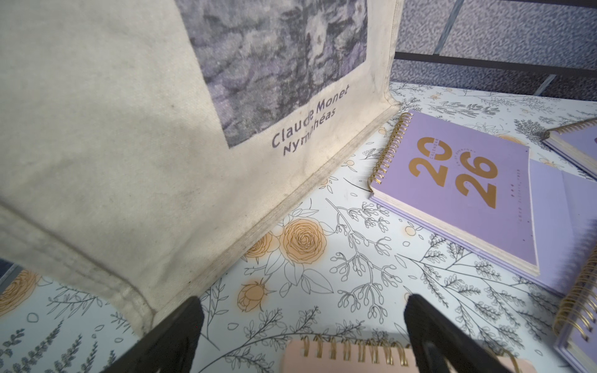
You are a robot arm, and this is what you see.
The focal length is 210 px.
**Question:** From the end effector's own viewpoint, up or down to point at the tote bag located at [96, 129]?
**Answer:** Direction: up.

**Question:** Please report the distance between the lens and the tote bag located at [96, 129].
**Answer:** It's 8.0 cm away.

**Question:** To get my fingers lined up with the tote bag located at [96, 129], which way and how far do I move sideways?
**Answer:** 7.8 cm to the left to line up with the tote bag located at [96, 129].

